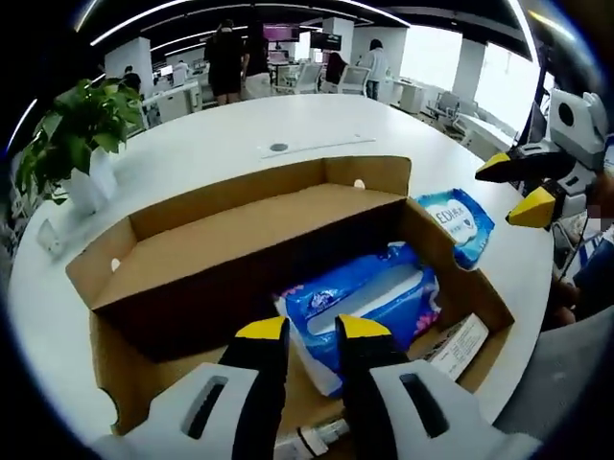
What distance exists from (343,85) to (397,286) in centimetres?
301.8

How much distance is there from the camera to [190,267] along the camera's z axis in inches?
4.46

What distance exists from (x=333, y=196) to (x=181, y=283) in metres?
0.165

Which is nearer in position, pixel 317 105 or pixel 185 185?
pixel 185 185

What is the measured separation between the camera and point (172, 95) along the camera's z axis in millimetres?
1782

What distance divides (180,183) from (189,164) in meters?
0.074

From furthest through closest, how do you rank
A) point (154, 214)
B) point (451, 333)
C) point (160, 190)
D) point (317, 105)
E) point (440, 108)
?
point (440, 108), point (317, 105), point (160, 190), point (154, 214), point (451, 333)

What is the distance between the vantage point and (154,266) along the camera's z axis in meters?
0.122

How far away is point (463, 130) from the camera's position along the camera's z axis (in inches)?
92.61

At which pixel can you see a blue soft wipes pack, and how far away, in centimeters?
[369, 292], 14.4 centimeters

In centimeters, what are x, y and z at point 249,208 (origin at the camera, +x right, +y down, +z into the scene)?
(-7.6, -2.3, 23.2)

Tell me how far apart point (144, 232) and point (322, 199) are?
0.235m

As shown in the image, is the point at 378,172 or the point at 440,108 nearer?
the point at 378,172

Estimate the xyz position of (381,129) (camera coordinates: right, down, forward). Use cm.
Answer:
(20.6, -29.8, 54.3)

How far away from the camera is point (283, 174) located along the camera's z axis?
0.270m

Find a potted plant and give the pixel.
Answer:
(82,129)

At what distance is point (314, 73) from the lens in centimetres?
198.1

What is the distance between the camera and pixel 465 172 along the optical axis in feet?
1.379

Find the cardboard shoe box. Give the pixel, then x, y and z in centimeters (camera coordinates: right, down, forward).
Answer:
[206,254], at (-7.6, 1.9, 12.9)

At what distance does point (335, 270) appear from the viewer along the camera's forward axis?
0.159m
